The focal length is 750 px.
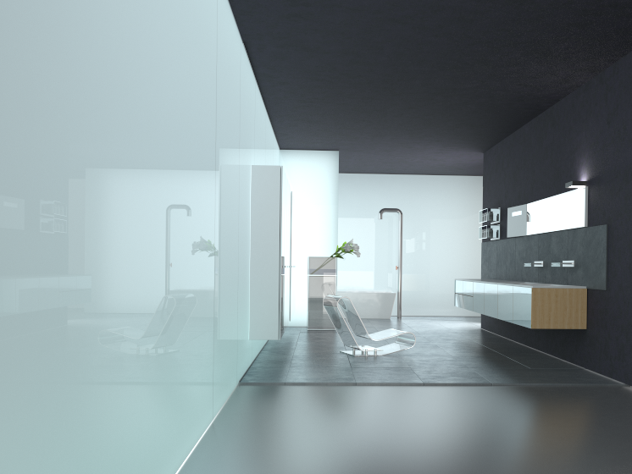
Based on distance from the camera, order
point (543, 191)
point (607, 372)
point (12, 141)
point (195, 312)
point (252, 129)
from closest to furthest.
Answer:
point (12, 141), point (195, 312), point (607, 372), point (252, 129), point (543, 191)

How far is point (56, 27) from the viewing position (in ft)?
8.50

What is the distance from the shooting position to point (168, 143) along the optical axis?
443 centimetres

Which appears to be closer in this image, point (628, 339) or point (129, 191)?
point (129, 191)

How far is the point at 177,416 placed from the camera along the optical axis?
475cm

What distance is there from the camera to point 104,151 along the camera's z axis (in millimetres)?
3149

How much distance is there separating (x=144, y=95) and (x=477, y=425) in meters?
3.94

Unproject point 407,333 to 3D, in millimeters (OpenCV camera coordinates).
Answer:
(1382, 1446, 11181)

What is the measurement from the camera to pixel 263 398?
746 centimetres

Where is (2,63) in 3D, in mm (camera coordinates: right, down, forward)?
(-864, -476, 2160)

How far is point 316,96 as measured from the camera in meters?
11.1

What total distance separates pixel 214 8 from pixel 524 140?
7873 mm

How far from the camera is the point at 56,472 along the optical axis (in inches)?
101

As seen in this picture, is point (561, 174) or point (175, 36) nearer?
point (175, 36)

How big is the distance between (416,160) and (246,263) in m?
9.14

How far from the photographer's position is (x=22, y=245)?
2.29 metres

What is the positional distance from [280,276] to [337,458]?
4.61m

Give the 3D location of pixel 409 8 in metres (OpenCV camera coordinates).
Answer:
(0.90, -2.19, 7.26)

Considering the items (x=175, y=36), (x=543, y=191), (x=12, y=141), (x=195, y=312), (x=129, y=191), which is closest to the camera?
(x=12, y=141)

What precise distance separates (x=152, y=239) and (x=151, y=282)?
0.23 meters

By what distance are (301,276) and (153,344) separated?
12.0 meters

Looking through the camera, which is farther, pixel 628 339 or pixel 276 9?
pixel 628 339

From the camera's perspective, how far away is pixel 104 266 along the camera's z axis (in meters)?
3.15
